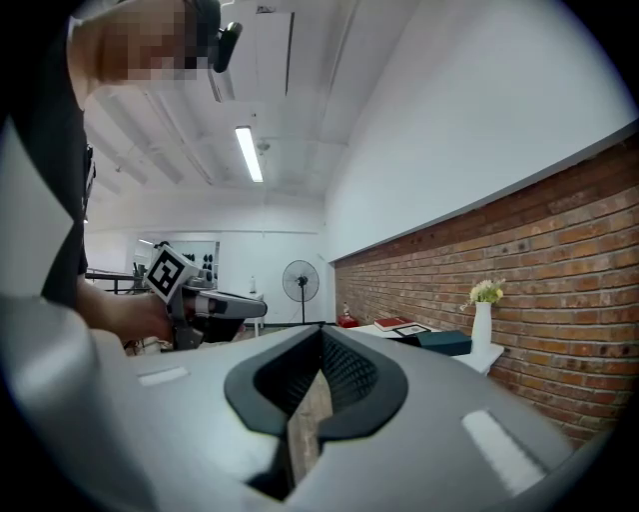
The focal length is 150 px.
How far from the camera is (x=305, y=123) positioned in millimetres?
1799

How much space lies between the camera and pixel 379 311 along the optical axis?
149.9cm

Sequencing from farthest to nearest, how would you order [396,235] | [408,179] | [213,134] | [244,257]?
[244,257]
[213,134]
[396,235]
[408,179]

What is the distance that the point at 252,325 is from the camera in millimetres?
2715

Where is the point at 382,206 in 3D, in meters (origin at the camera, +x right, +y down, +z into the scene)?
(0.548, -0.390, 1.267)

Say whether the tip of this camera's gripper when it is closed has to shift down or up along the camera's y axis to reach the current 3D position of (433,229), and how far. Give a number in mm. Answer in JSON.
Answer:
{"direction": "up", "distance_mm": 192}

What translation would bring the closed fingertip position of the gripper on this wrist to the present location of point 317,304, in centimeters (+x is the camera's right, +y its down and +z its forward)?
(-10.1, 116.8, 314.5)

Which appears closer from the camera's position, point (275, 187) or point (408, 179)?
point (408, 179)

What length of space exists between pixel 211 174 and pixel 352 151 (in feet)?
10.47

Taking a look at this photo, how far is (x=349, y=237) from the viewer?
207.2cm

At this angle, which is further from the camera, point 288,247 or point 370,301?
point 288,247

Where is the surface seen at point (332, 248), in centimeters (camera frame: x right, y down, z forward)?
(22.0, -3.0, 294.6)

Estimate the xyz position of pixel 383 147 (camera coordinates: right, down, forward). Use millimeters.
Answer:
(572, -944, 1172)

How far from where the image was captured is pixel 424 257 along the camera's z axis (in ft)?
3.16

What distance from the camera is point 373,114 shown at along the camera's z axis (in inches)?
49.52

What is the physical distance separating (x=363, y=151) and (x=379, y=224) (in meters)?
0.97

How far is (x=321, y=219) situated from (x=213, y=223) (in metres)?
2.69

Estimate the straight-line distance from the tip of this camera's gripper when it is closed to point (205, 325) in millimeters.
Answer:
211

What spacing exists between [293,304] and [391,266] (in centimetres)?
247.1

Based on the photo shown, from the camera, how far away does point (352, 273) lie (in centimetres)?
232.3

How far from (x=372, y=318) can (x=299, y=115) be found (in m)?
2.82

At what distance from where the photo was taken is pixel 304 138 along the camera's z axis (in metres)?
2.07

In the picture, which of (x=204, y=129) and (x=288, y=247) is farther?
(x=288, y=247)

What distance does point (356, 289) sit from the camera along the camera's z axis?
7.036ft

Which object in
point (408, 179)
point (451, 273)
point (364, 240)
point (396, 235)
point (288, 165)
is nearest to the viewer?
point (451, 273)

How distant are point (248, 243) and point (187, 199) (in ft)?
7.45

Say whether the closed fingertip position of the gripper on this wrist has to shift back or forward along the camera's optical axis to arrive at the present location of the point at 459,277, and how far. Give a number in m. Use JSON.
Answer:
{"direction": "forward", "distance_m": 0.572}
